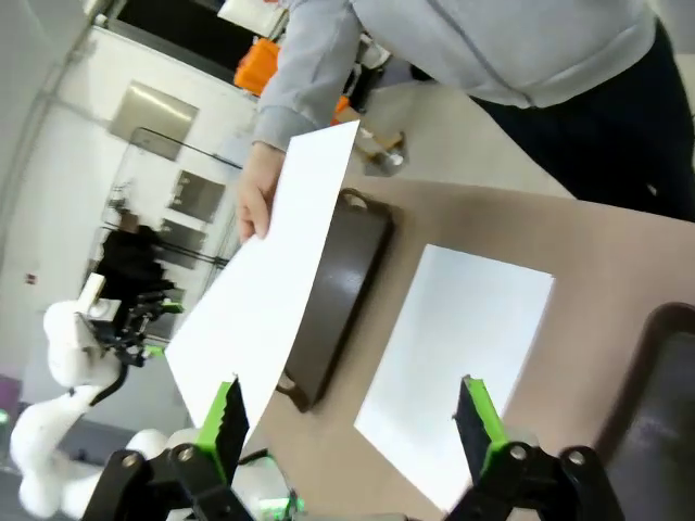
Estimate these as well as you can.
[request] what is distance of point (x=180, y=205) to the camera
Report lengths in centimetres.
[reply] 363.6
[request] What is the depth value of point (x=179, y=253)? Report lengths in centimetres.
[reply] 374.1
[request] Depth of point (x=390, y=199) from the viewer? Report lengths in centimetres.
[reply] 67.1
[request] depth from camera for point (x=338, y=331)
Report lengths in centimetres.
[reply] 67.4
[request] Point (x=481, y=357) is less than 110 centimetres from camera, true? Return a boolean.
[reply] True
